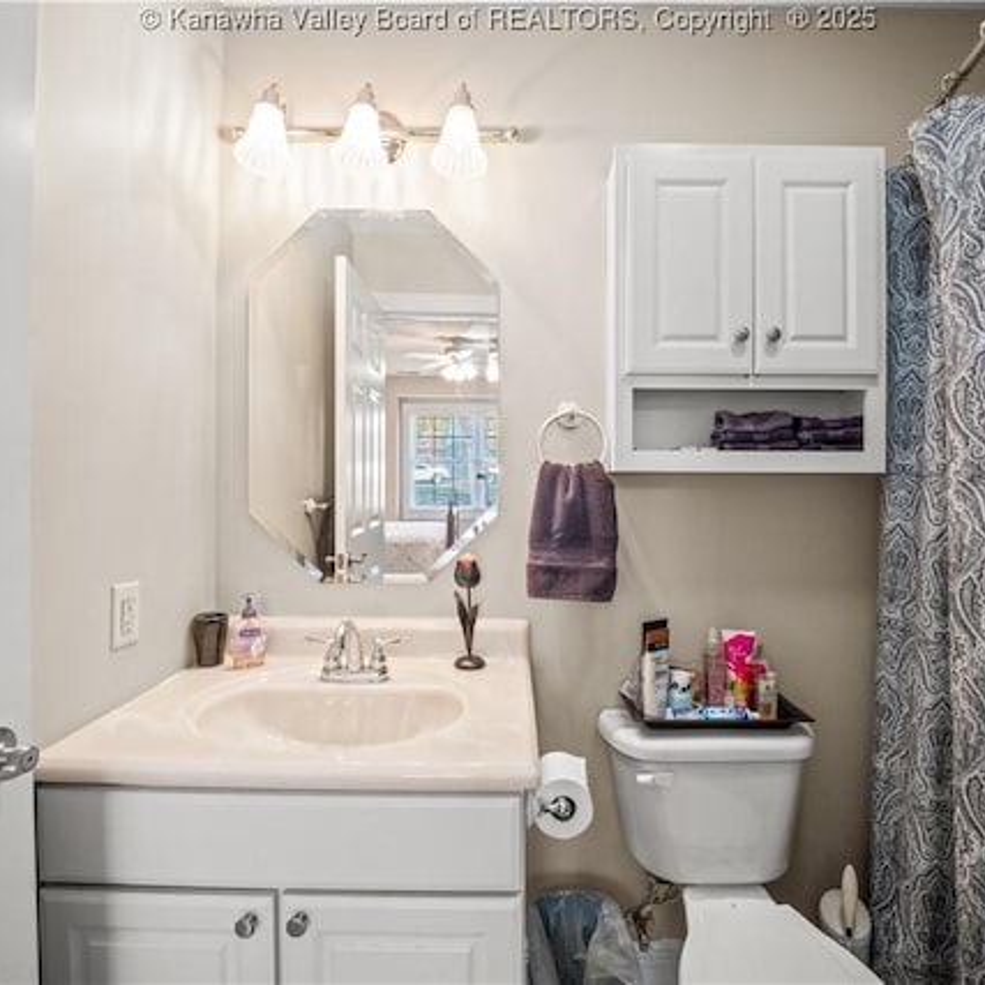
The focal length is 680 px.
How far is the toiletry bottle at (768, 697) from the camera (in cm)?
142.8
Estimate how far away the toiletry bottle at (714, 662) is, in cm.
148.1
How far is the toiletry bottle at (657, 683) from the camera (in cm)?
144.1
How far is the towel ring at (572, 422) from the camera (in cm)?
155.4
